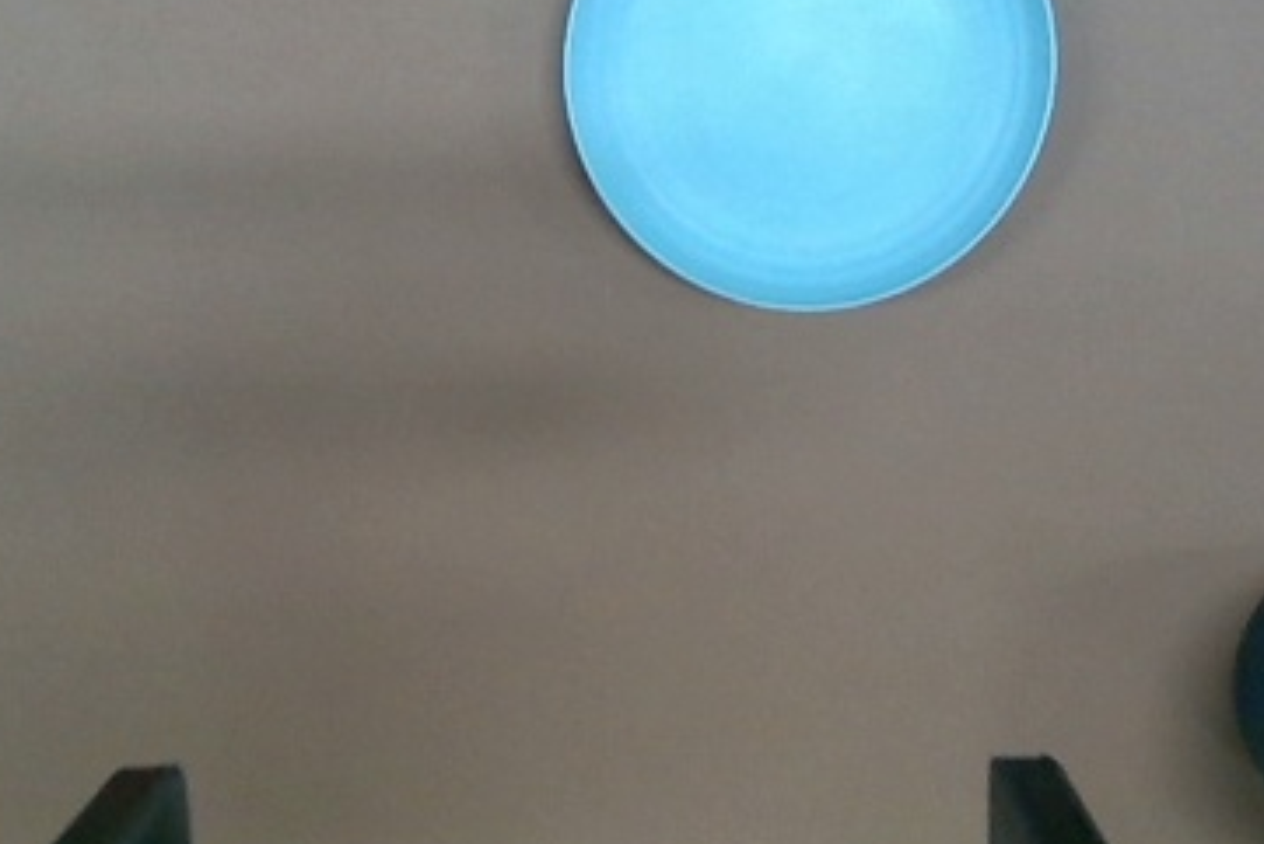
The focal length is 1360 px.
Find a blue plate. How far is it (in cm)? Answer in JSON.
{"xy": [810, 33], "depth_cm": 57.2}
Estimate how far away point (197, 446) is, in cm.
63.0
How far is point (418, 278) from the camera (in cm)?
60.7
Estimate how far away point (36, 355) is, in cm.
62.4
